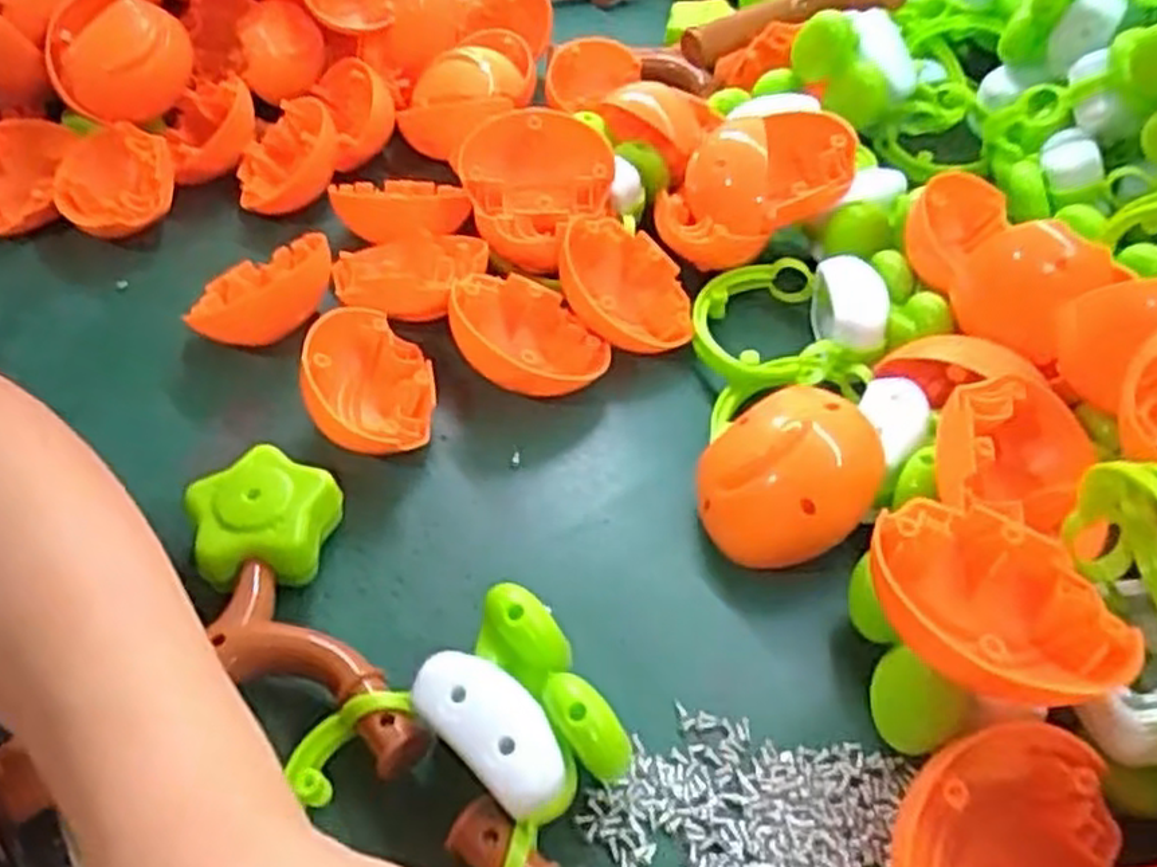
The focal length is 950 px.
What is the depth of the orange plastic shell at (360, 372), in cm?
49.6
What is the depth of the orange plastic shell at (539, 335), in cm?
52.0
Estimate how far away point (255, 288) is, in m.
0.520
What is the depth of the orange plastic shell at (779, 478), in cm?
44.3
